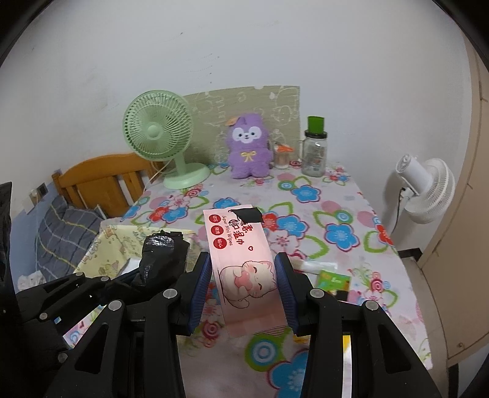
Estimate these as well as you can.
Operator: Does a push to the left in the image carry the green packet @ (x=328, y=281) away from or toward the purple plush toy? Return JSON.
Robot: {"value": "toward"}
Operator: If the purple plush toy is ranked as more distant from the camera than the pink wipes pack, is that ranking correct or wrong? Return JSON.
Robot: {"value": "correct"}
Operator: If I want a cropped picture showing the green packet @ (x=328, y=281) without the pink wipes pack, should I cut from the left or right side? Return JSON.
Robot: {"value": "left"}
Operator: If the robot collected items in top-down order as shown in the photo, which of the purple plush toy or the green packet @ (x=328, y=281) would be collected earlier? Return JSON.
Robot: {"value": "the purple plush toy"}
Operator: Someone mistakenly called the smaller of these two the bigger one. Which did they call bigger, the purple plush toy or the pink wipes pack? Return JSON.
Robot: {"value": "the pink wipes pack"}
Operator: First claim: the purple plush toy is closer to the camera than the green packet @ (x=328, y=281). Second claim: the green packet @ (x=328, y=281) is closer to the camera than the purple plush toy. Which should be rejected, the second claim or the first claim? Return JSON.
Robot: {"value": "the first claim"}
